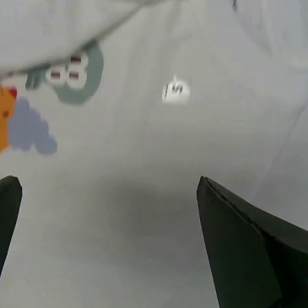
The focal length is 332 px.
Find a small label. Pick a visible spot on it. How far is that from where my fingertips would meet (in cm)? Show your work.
Where the fingertips would meet: at (108, 185), depth ≈ 14.9 cm
Small label: at (175, 91), depth ≈ 24.2 cm
Ahead = object depth − fingertip depth = 24.2 − 14.9 = 9.3 cm
Right of the fingertips ≈ 4.5 cm
Down from the fingertips ≈ -5.8 cm
Straight-line distance = √(ahead² + right² + down²) = √(9.3² + 4.5² + (-5.8)²) = 11.8 cm
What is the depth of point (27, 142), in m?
0.265
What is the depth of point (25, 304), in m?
0.296
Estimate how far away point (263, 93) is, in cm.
23.5
